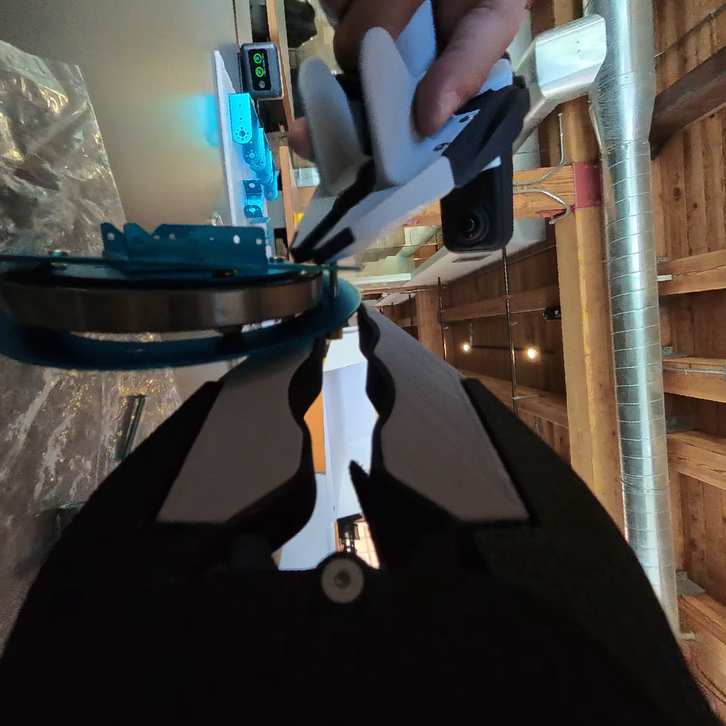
Q1. How much more depth does the spot at <403, 418> have than the spot at <498, 583>?
A: 3.1 centimetres
B: 0.7 centimetres
C: 1.5 centimetres
A1. A

Q2. Camera-to-spot at <665, 245> range?
A: 65.3 centimetres
B: 616.4 centimetres
C: 138.0 centimetres
D: 291.7 centimetres
A2. D

Q3. How far does the camera sit from the spot at <194, 300>?
A: 7.9 centimetres
B: 3.9 centimetres
A3. A

Q4. Give the depth of the spot at <132, 466> relative to the camera.
A: 7.1 centimetres
B: 3.9 centimetres
C: 13.1 centimetres
A4. A

